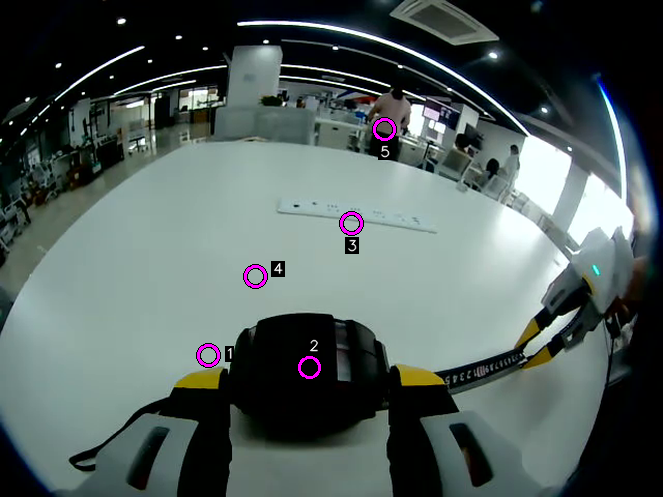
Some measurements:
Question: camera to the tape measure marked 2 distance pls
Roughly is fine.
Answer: About 8 centimeters

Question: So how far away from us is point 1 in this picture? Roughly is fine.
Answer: About 15 centimeters

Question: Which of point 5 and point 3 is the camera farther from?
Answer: Point 5

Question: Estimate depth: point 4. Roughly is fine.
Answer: About 22 centimeters

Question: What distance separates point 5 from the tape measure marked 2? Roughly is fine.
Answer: About 305 centimeters

